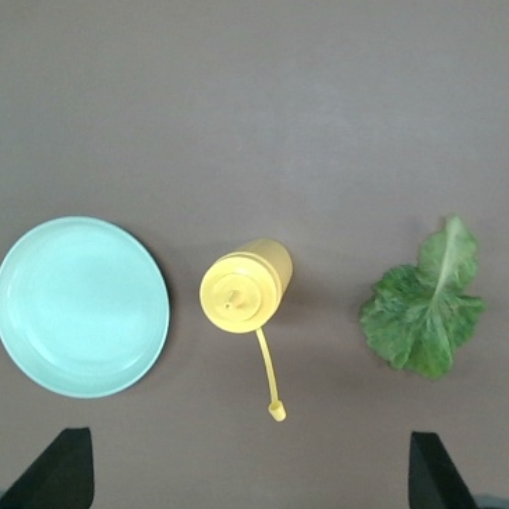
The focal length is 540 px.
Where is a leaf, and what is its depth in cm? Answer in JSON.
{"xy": [417, 317], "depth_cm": 56.2}
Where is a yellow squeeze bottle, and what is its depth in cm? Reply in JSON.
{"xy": [243, 287], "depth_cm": 41.7}
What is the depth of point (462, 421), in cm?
58.4
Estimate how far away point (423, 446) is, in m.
0.136
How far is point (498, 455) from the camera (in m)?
0.584
